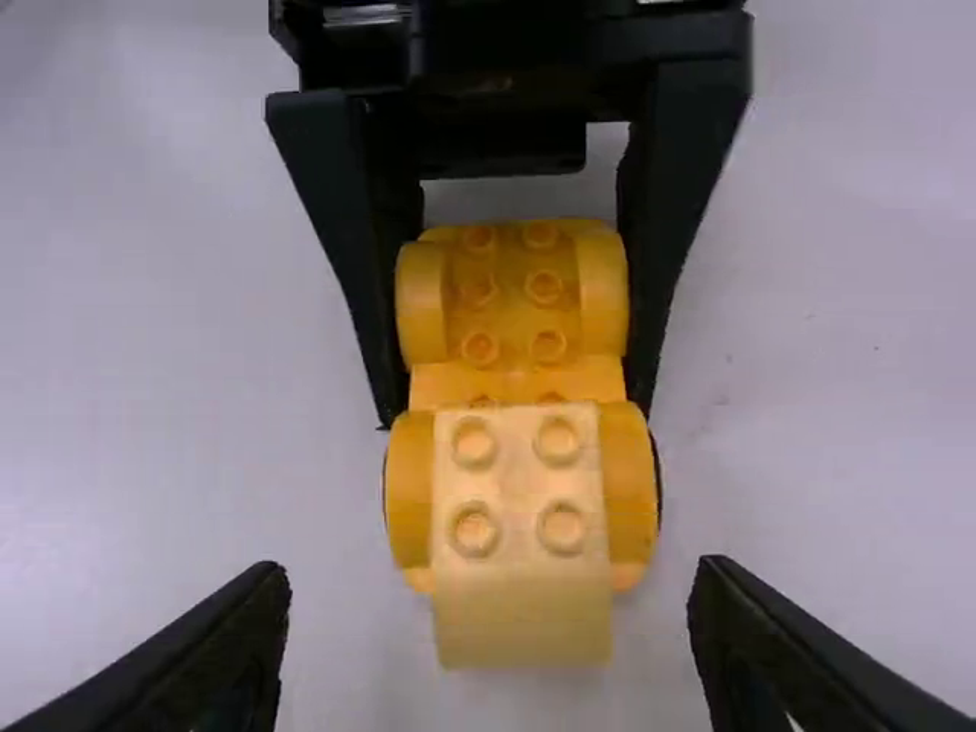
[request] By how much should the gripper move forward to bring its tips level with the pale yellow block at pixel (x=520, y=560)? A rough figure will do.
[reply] 12 millimetres
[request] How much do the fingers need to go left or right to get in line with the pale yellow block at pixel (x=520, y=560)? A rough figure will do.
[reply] 5 millimetres right
